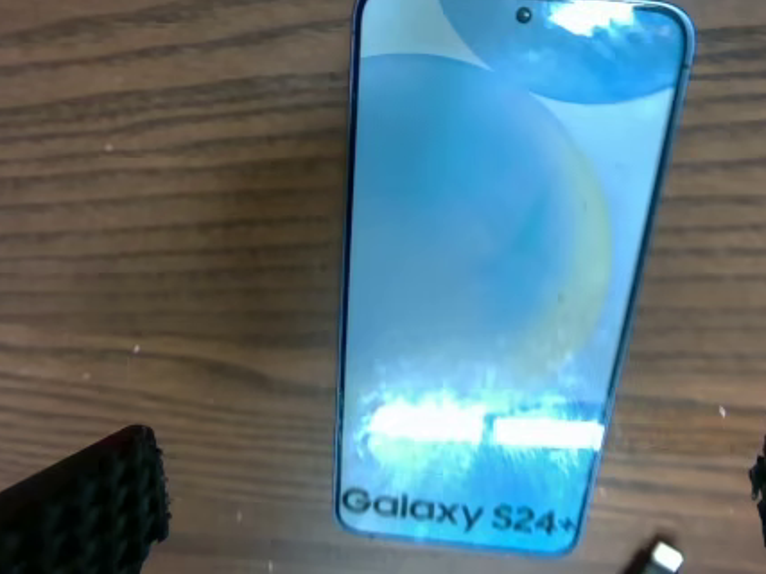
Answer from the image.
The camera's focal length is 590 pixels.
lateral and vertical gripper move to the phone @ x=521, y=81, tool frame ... right: 0.018 metres; up: 0.049 metres
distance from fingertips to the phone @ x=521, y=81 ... 0.082 metres
